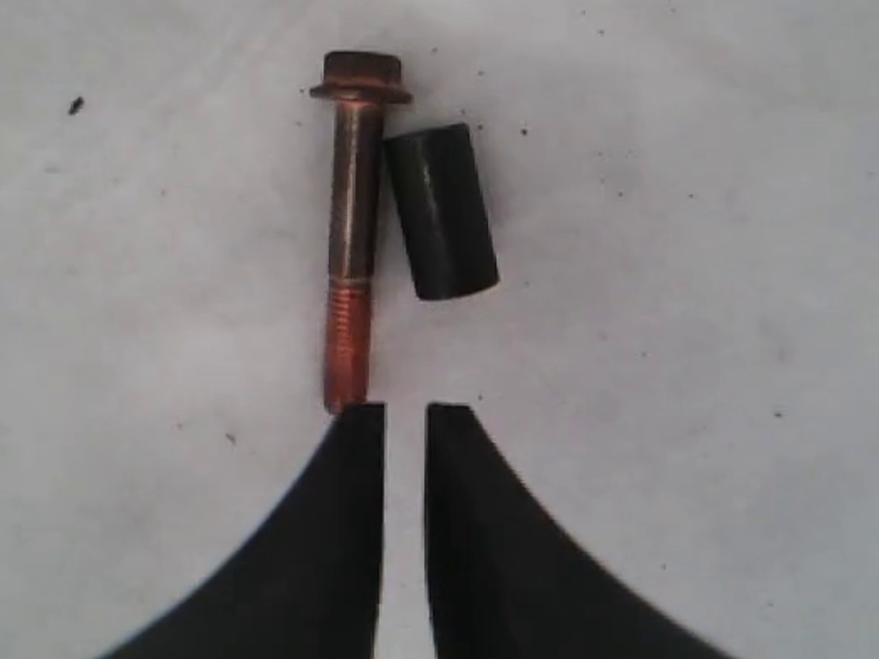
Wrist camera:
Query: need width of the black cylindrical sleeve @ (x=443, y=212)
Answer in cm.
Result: Probably around 1.7 cm.
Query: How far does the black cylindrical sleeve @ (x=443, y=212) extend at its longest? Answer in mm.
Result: It comes to about 33 mm.
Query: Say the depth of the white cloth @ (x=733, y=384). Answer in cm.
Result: About 18.7 cm from the camera.
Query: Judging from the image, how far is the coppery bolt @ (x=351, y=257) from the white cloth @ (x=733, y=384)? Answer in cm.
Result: ~9.2 cm
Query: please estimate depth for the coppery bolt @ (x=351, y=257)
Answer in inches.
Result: I'd say 6.5 in.
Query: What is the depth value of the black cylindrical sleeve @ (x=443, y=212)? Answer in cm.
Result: Looks like 15.9 cm.
